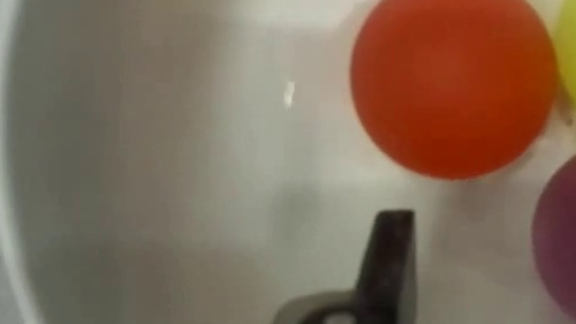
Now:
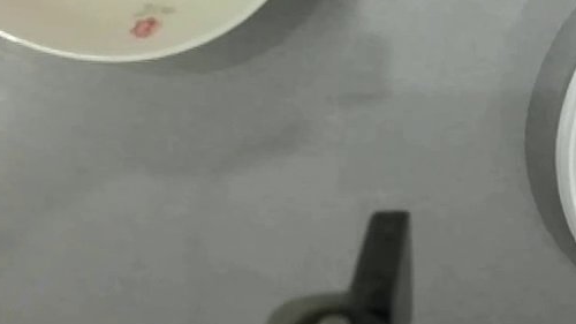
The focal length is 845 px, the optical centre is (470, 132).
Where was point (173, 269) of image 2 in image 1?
out of view
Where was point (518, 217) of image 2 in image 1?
out of view
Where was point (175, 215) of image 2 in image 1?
out of view
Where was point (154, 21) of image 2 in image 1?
out of view
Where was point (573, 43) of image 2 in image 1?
out of view
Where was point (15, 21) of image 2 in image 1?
out of view
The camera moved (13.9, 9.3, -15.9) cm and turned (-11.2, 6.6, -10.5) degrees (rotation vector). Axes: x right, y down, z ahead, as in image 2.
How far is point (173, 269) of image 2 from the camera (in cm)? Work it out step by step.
Same point in image 1: out of view, so can't triangulate
Estimated depth: about 44.7 cm
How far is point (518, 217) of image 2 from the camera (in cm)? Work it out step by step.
Same point in image 1: out of view, so can't triangulate
Estimated depth: about 43.2 cm
